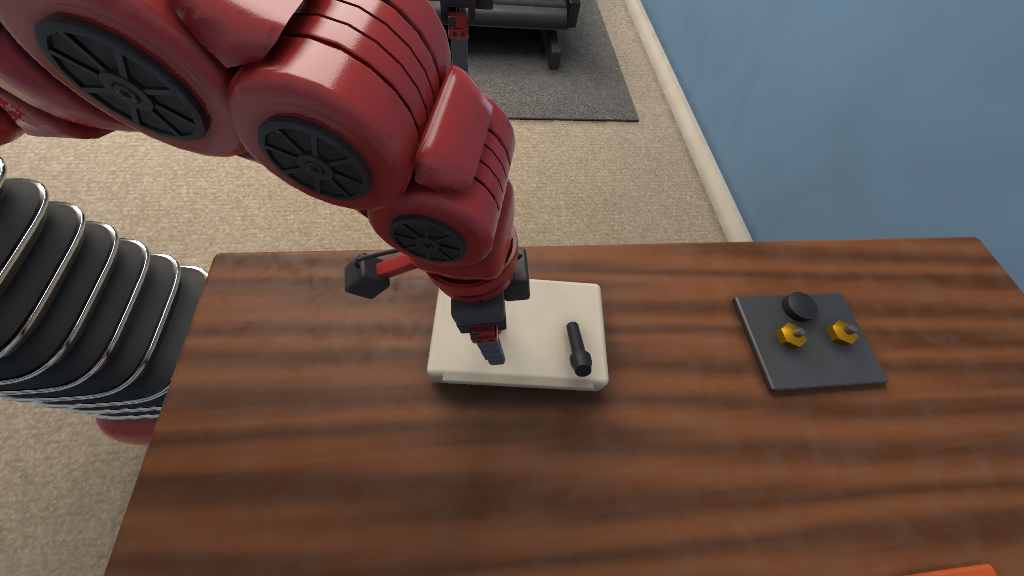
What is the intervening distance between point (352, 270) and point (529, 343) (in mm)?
244

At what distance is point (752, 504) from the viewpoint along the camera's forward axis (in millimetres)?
422

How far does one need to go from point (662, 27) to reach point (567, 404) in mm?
2522

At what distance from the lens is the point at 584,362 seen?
0.386m

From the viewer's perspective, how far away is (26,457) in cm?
102.4

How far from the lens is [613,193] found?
1.686 m

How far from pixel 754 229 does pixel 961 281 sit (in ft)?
3.135

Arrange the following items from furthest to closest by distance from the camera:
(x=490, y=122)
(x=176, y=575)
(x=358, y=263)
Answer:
(x=176, y=575) > (x=358, y=263) > (x=490, y=122)

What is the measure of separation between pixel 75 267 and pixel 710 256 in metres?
1.143

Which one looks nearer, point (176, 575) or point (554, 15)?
point (176, 575)

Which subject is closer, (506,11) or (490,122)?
(490,122)

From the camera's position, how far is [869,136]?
3.474ft

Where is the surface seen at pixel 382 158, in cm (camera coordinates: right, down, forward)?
(-4.7, -4.7, 12.9)

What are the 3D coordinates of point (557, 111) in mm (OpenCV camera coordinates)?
(241, -937, 1903)

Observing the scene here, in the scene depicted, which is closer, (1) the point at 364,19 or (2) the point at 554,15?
(1) the point at 364,19

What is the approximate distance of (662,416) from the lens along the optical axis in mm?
460

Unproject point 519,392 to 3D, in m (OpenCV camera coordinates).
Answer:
(0.010, 0.134, 0.458)

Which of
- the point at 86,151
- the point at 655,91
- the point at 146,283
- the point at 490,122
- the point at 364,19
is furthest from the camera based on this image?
the point at 655,91

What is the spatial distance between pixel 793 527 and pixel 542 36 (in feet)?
8.282

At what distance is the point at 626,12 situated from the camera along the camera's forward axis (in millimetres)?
2474

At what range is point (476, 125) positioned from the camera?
0.538ft

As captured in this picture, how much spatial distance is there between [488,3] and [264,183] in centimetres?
153.4

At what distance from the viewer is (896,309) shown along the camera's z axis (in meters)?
0.568
